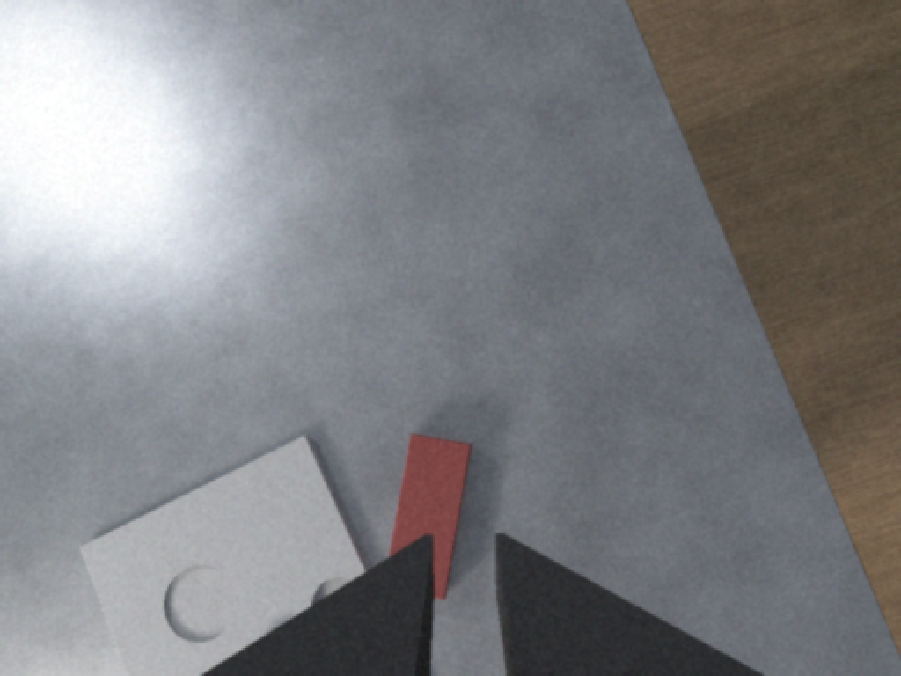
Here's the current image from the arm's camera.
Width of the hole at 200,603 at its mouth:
5.0 cm
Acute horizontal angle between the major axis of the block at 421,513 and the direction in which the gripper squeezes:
79°
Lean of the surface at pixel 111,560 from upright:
90°
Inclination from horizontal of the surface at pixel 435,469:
0°
